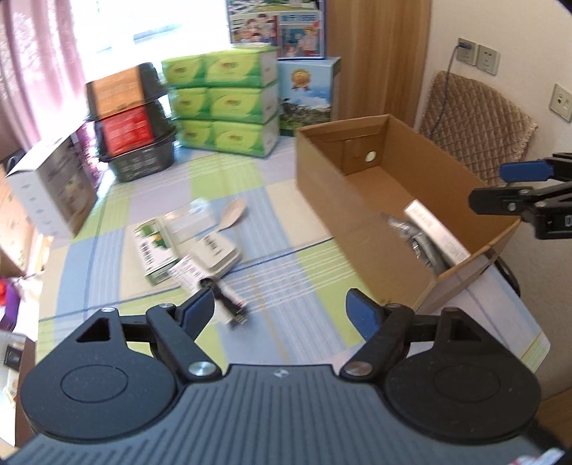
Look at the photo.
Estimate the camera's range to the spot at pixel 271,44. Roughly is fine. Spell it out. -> fifty-four centimetres
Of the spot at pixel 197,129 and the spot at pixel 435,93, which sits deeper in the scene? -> the spot at pixel 435,93
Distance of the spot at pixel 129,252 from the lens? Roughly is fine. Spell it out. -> forty-four centimetres
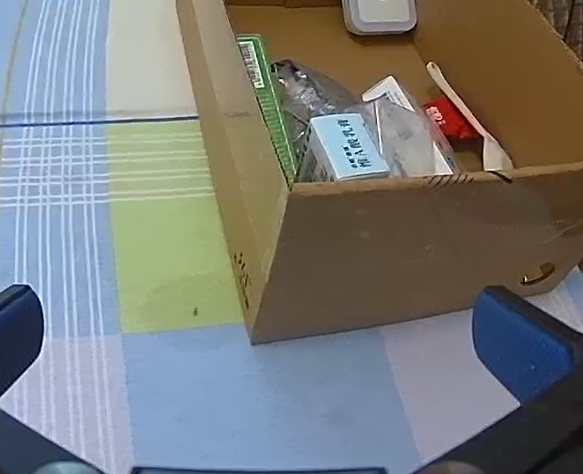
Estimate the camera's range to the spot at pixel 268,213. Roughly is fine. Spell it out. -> thirty-one centimetres
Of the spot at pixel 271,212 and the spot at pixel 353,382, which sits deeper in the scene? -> the spot at pixel 353,382
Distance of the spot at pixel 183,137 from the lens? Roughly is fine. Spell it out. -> forty-nine centimetres
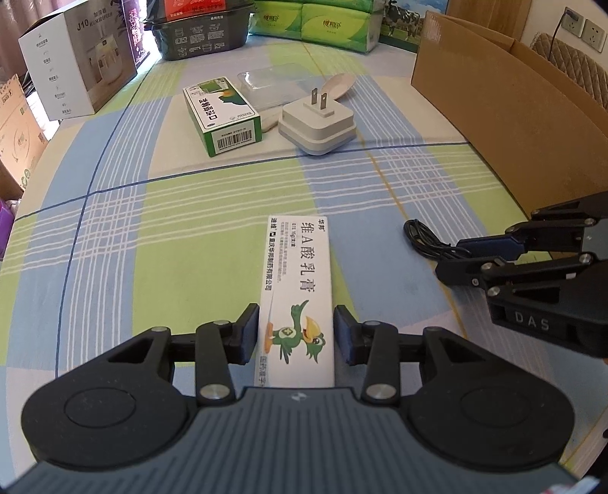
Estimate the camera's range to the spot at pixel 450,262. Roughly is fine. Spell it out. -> seventeen centimetres
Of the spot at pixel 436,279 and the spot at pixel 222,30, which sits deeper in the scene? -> the spot at pixel 222,30
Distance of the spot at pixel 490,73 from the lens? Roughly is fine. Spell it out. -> twenty-two centimetres
